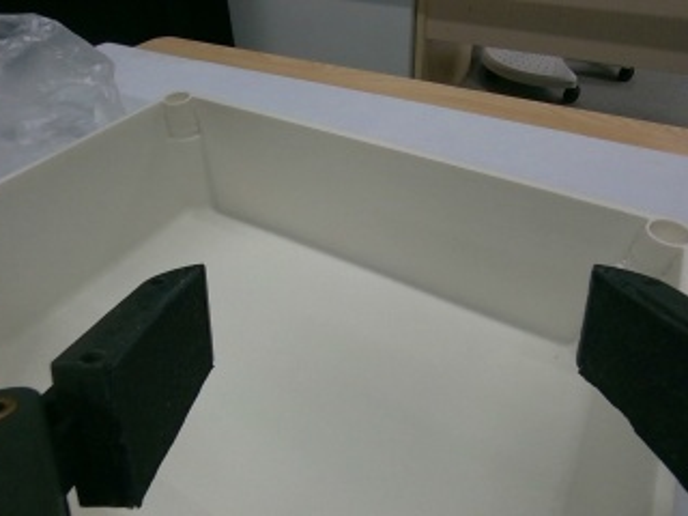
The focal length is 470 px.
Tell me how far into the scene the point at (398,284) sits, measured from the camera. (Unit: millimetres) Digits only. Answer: 274
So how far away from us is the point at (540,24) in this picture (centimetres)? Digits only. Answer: 127.9
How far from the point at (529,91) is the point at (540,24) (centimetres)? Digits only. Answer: 56.3
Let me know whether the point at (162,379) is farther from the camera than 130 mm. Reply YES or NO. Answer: NO.
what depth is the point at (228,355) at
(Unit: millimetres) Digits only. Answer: 243
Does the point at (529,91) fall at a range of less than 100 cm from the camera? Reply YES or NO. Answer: NO.
